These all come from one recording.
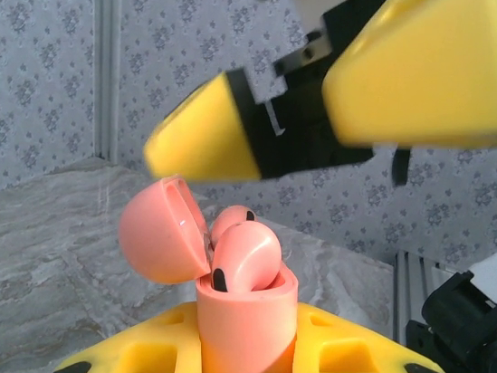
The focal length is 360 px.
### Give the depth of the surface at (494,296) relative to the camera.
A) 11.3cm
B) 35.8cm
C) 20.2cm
B) 35.8cm

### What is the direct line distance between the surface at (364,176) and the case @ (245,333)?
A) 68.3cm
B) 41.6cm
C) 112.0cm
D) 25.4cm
A) 68.3cm

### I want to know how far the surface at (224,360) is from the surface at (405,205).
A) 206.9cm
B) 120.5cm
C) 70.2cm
C) 70.2cm

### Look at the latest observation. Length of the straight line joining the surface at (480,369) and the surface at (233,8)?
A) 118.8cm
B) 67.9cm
B) 67.9cm

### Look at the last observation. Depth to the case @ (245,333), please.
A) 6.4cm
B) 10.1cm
A) 6.4cm

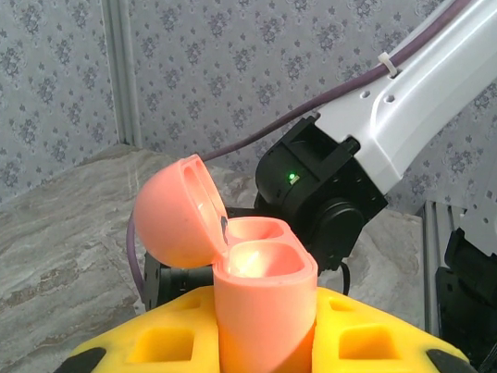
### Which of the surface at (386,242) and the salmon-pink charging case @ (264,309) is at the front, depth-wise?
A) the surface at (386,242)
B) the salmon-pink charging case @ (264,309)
B) the salmon-pink charging case @ (264,309)

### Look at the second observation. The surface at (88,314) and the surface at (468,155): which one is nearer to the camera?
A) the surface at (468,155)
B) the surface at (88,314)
B) the surface at (88,314)

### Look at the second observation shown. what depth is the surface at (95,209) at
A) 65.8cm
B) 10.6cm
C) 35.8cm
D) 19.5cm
A) 65.8cm

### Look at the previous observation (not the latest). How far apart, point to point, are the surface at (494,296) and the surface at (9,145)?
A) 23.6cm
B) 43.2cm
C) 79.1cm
C) 79.1cm

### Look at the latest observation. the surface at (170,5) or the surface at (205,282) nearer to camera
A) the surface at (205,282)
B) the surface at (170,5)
A) the surface at (205,282)

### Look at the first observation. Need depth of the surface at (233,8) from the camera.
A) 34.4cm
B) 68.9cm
B) 68.9cm

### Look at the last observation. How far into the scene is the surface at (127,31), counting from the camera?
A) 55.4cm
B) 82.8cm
B) 82.8cm

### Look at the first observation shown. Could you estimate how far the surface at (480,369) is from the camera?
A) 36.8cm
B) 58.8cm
A) 36.8cm

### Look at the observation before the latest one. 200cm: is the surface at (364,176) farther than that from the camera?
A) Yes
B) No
B) No

